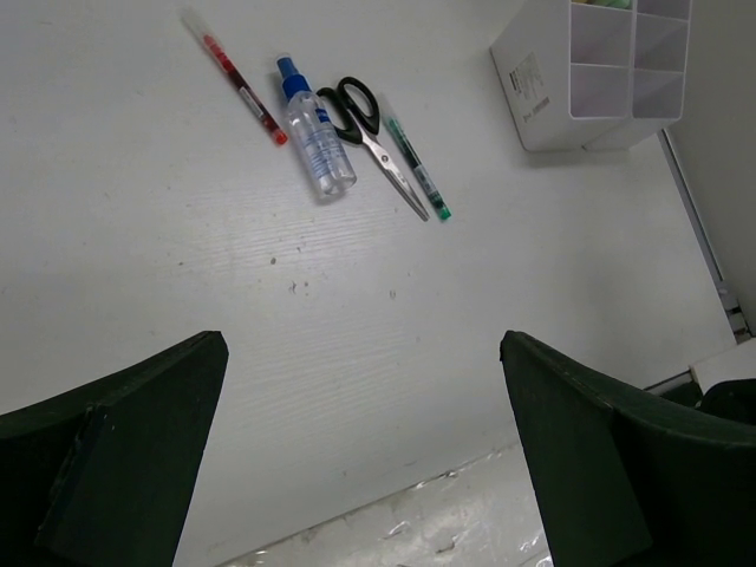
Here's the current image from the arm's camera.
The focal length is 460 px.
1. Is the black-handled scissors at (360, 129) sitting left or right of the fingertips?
Confirmed: left.
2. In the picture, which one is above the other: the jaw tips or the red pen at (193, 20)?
In the picture, the red pen at (193, 20) is above the jaw tips.
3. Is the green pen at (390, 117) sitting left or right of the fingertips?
Confirmed: right.
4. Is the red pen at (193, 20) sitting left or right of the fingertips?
Confirmed: left.
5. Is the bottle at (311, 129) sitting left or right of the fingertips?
Confirmed: left.
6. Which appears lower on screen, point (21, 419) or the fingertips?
Point (21, 419) is lower in the photo.
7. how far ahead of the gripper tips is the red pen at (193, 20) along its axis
0.356 m or so.
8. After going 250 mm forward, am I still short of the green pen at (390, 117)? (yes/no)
Yes
